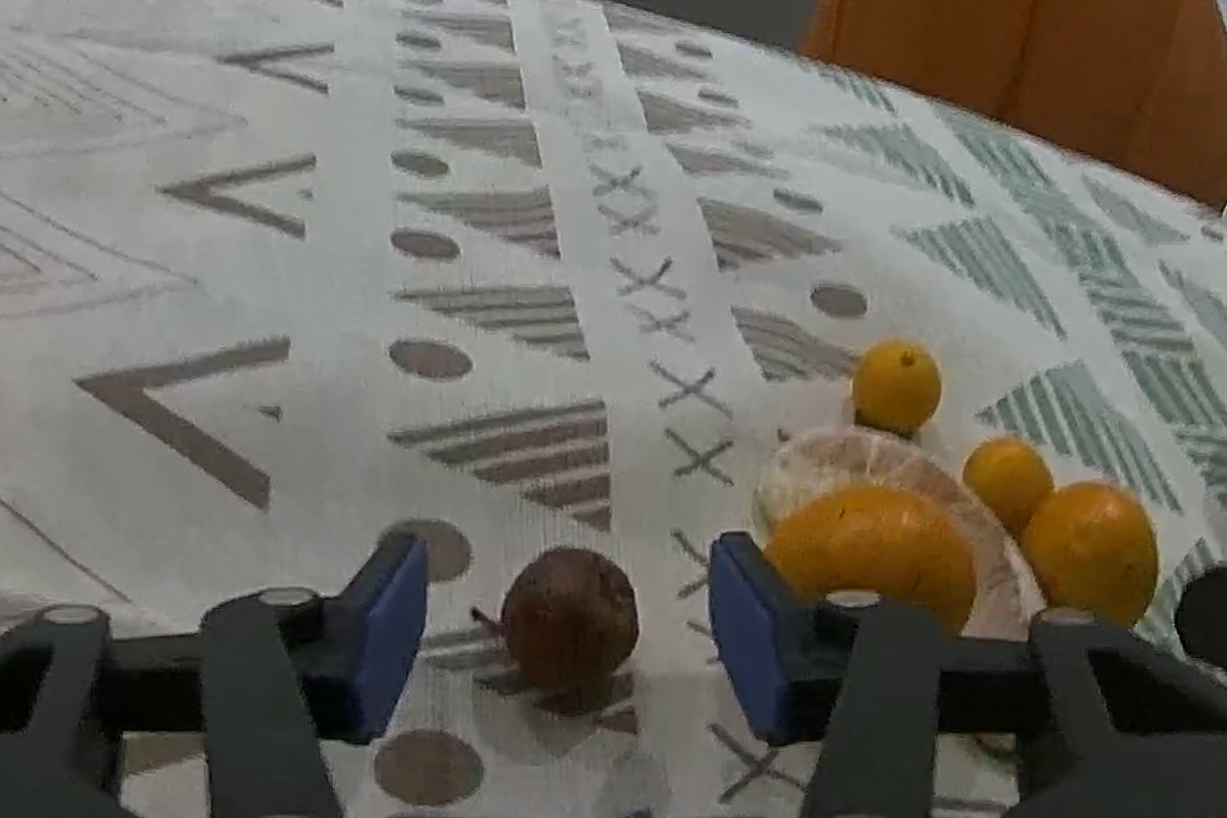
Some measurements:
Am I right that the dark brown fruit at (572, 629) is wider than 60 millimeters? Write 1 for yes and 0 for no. 0
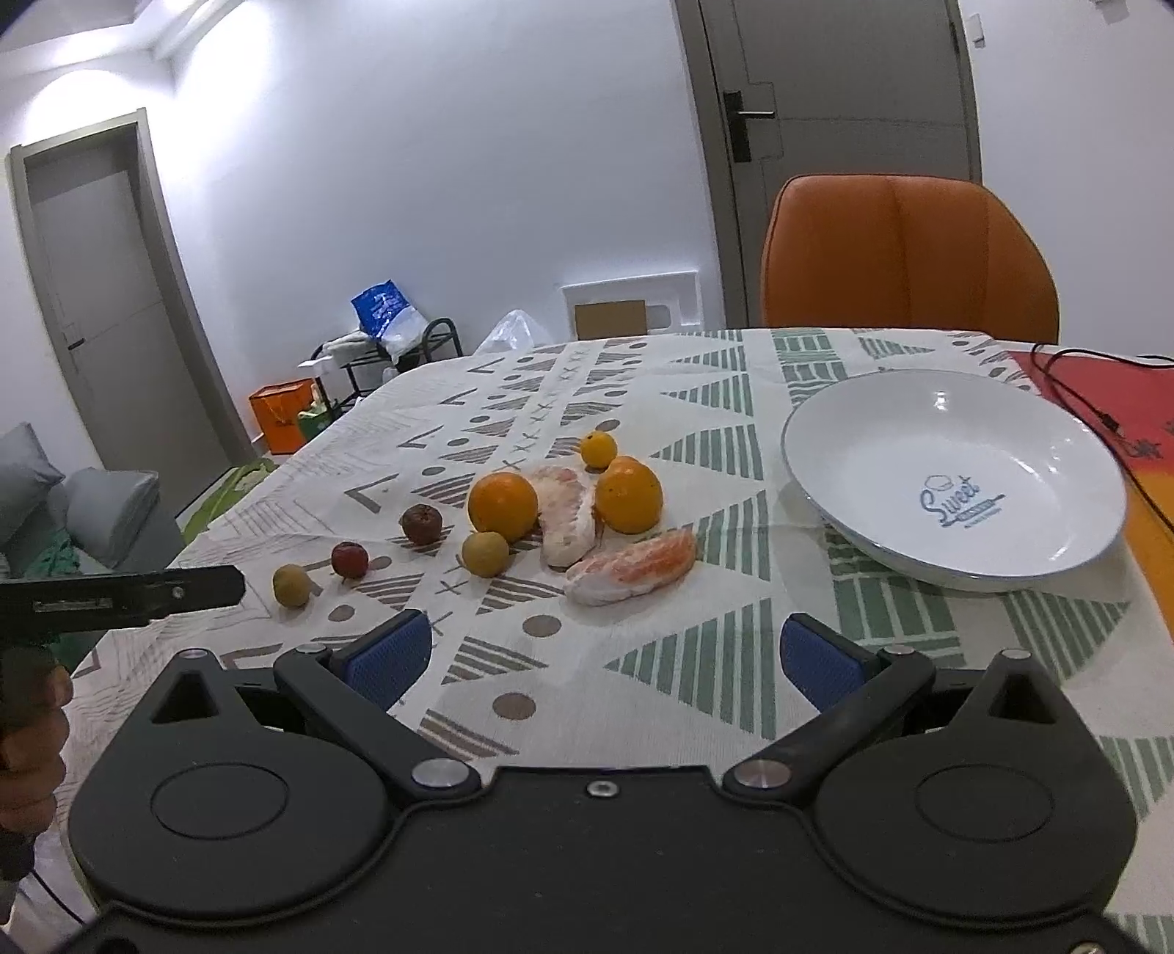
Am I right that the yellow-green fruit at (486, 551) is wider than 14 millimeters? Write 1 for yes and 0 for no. 1
